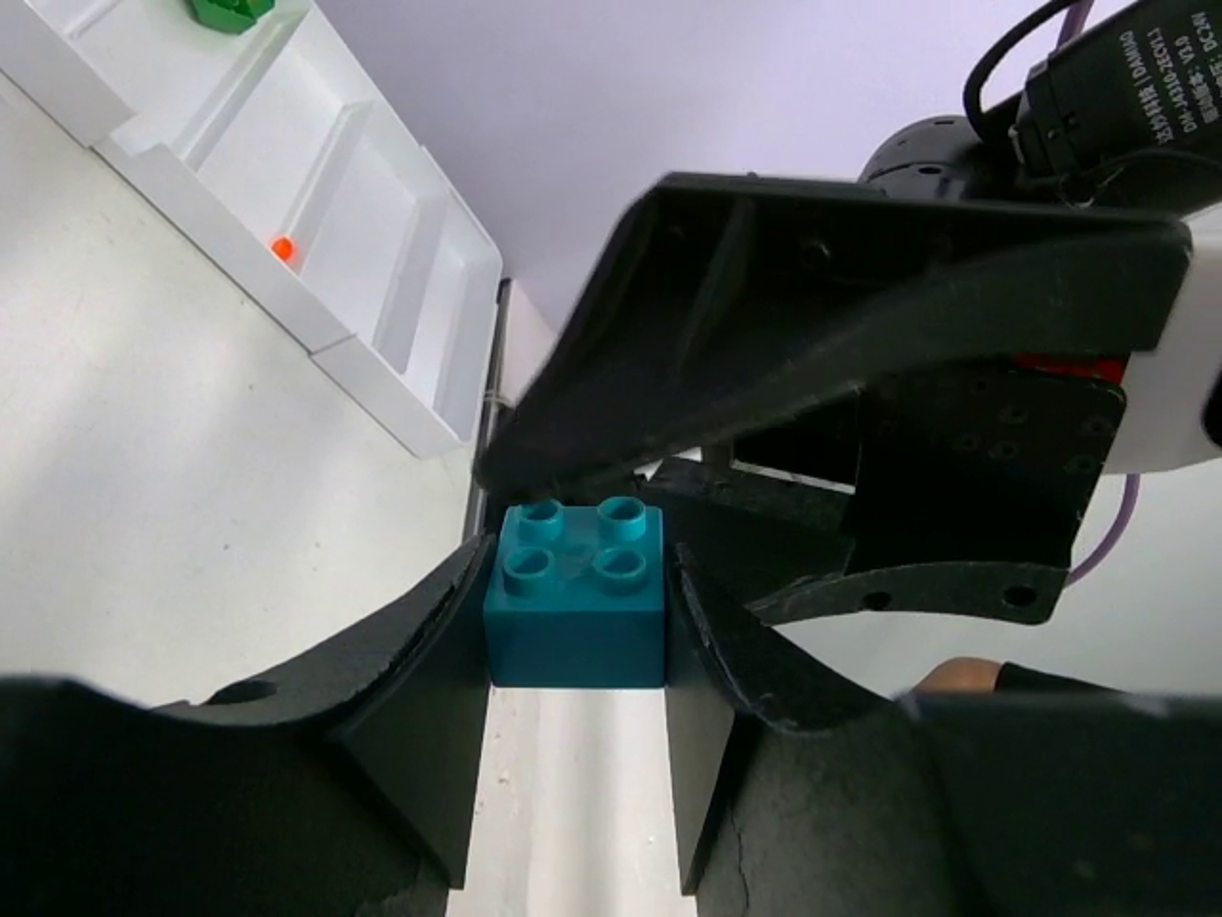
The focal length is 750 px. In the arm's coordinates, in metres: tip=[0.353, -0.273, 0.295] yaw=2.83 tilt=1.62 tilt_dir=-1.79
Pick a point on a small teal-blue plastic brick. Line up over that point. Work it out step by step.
Small teal-blue plastic brick: pixel (575, 606)
Going straight down, the gripper lands at: (578, 552)
Gap right in the picture ~ -0.011 m
Gap up in the picture ~ -0.021 m
Picture right, in the arm's axes = (cos(yaw), sin(yaw)) = (cos(2.83), sin(2.83)) = (-0.952, 0.307)
Picture up, in the arm's axes = (-sin(yaw), cos(yaw)) = (-0.307, -0.952)
Move = gap right * picture right + gap up * picture up = -0.011 * (-0.952, 0.307) + (-0.021) * (-0.307, -0.952) = (0.017, 0.017) m
New position = tip + move = (0.353, -0.273) + (0.017, 0.017) = (0.370, -0.256) m
Distance to move = sqrt(0.017**2 + 0.017**2) = 0.024 m
Lined up before moving (within 0.02 m)? 0.024 >= 0.02, so no
